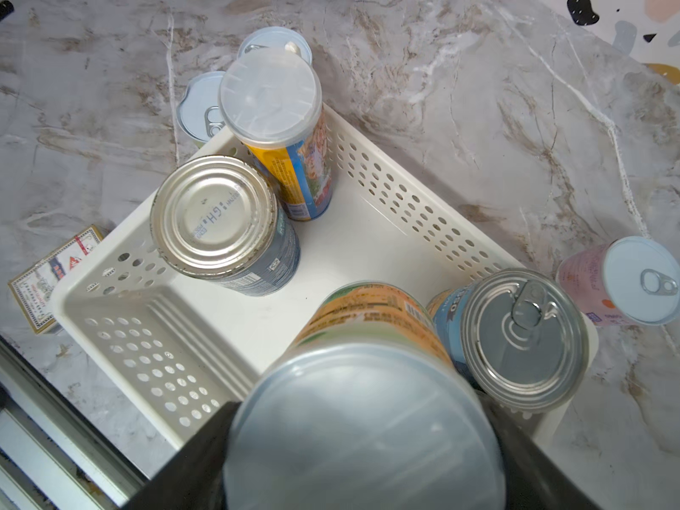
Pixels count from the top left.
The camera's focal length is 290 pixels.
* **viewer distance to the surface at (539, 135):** 34 centimetres
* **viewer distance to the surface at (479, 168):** 33 centimetres
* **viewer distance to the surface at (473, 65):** 36 centimetres
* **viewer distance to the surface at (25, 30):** 38 centimetres
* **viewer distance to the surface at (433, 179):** 33 centimetres
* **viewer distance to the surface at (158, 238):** 20 centimetres
